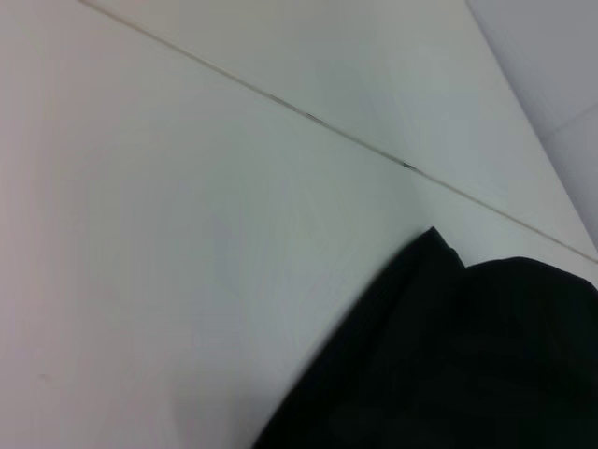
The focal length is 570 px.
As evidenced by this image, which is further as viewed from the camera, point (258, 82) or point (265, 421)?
point (258, 82)

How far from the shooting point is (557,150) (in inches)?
31.62

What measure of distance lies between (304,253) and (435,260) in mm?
110

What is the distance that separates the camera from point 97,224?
0.658 ft

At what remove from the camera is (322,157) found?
0.34 metres

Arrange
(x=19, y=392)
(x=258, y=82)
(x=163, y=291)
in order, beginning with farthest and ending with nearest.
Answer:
(x=258, y=82)
(x=163, y=291)
(x=19, y=392)

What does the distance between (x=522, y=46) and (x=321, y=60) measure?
586mm

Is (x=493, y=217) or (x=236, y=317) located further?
(x=493, y=217)

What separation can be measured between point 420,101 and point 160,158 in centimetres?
33.6

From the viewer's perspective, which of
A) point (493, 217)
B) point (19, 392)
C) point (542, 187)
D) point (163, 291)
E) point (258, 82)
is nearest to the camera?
point (19, 392)

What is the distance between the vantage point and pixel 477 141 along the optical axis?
1.914 ft

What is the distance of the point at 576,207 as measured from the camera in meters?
0.77

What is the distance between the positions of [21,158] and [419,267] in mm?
226

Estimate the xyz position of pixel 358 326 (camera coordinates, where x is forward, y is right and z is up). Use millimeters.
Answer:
(276, 32, -48)

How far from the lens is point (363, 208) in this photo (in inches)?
13.57

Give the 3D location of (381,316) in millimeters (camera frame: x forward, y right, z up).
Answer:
(291, 45, -46)

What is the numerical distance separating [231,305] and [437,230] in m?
0.22

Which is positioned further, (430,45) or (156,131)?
(430,45)

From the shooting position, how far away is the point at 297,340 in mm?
245

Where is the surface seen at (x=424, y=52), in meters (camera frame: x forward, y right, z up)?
(0.601, 0.138, 0.183)

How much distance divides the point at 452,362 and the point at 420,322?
0.03 metres

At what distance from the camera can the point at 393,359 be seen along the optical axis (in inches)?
10.73

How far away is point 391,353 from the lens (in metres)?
0.28
